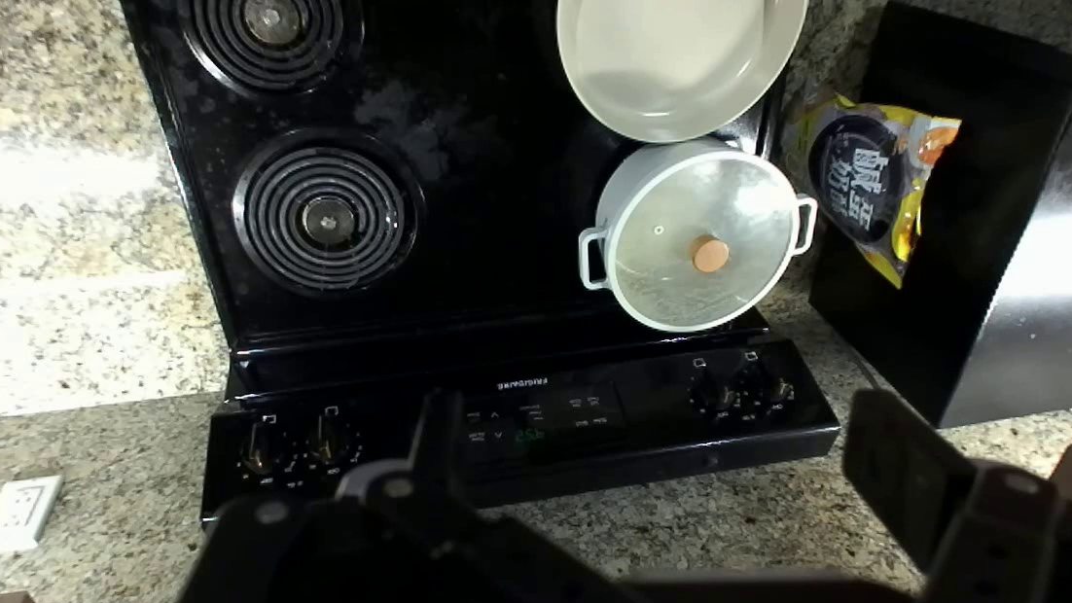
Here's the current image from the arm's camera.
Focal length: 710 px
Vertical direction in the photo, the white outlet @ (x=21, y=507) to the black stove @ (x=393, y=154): up.
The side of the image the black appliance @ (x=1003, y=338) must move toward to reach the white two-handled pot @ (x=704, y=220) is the left.
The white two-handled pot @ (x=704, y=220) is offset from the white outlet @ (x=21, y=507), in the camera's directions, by 82.1 cm to the right, 34.6 cm up and 0.8 cm forward.
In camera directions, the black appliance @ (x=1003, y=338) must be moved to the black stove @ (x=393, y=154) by 72.1 cm to the left, 21.5 cm up and 1.8 cm back.
